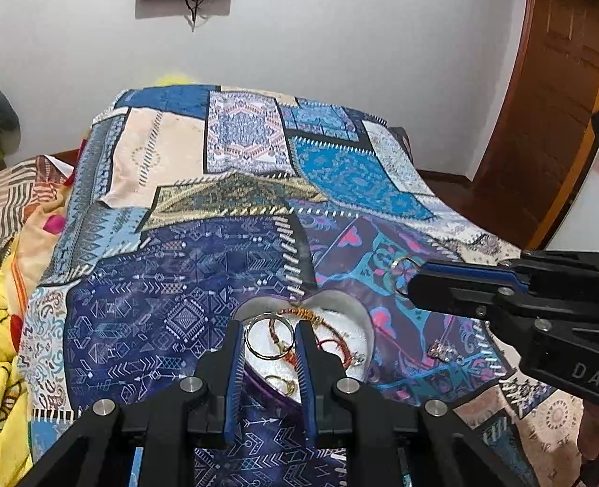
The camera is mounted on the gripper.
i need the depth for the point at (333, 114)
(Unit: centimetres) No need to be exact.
71 cm.
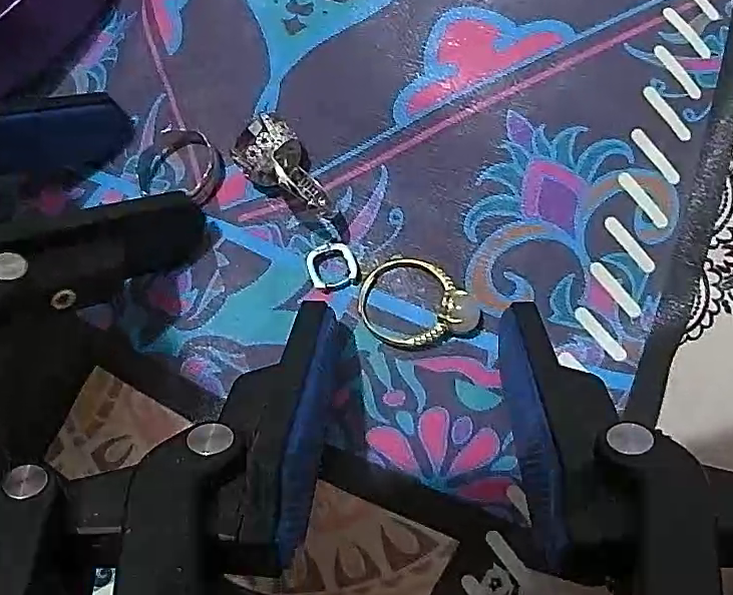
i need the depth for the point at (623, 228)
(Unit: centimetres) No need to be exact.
12 cm.
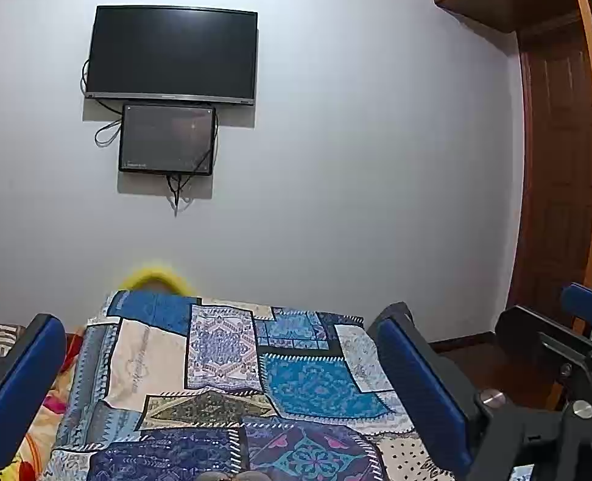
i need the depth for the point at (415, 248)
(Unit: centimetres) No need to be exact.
195 cm.
